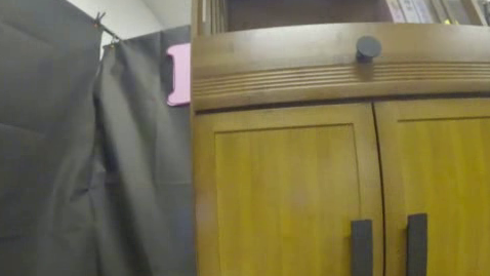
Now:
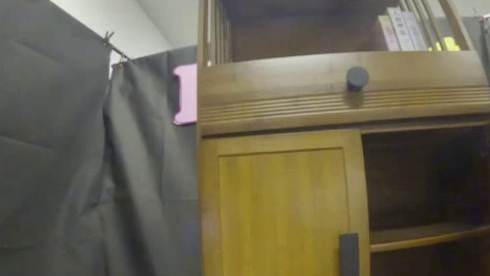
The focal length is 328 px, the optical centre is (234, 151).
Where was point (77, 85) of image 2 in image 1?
[66, 67]
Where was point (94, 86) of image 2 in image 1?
[84, 68]
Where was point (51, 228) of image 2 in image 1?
[41, 211]
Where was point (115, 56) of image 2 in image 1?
[106, 37]
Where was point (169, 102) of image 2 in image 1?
[162, 82]
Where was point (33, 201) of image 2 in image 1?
[22, 184]
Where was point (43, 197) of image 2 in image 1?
[33, 180]
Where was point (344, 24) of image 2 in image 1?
[346, 3]
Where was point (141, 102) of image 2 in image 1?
[134, 83]
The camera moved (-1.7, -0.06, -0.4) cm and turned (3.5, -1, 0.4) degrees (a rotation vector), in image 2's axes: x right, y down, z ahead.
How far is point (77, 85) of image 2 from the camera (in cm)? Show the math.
Same point in image 1: (66, 67)
Lens distortion: too large to triangulate
Depth by eye ≈ 104.6 cm
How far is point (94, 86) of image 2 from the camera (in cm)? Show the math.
Same point in image 1: (84, 68)
Lens distortion: too large to triangulate
Depth by eye ≈ 112.3 cm
